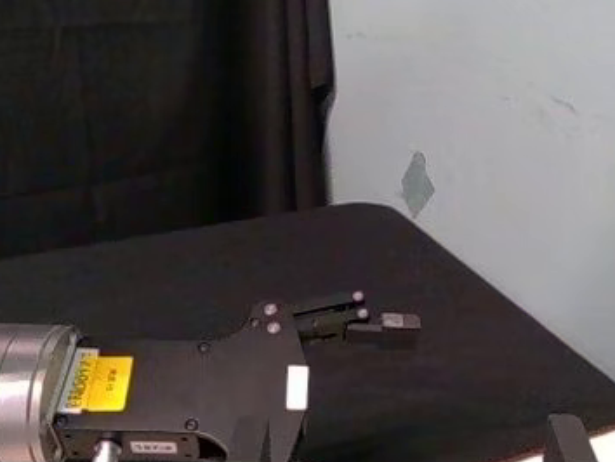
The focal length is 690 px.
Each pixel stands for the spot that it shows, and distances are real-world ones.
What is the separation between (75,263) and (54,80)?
29.1 cm

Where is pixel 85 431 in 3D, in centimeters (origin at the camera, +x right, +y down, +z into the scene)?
(-8.3, 7.6, 26.7)

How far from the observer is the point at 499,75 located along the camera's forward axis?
0.56 meters

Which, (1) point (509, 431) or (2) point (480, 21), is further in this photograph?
(2) point (480, 21)

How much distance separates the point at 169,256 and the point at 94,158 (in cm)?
30.2

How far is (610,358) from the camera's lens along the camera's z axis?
48.2 centimetres

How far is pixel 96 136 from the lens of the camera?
3.042ft

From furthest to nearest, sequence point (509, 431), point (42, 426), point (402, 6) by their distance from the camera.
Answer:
point (402, 6), point (509, 431), point (42, 426)

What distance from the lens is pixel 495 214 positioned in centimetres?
59.6

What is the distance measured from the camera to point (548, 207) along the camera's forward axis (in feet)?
1.73

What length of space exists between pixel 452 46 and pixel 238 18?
0.39m

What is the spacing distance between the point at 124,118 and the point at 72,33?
0.12 metres

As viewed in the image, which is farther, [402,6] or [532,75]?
[402,6]

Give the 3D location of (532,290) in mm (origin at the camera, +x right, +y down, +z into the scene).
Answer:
(189, 50, 559)

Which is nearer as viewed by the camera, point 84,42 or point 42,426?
point 42,426

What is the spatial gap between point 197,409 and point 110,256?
0.47 meters

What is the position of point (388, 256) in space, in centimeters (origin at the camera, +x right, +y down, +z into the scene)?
(8.0, 2.5, 67.1)

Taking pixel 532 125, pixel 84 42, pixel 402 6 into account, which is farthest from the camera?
pixel 84 42

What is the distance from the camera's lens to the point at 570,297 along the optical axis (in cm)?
51.6

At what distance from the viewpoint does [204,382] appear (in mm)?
280

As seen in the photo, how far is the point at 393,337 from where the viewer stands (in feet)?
1.05

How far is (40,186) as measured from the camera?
0.92m

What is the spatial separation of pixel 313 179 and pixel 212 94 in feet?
0.61
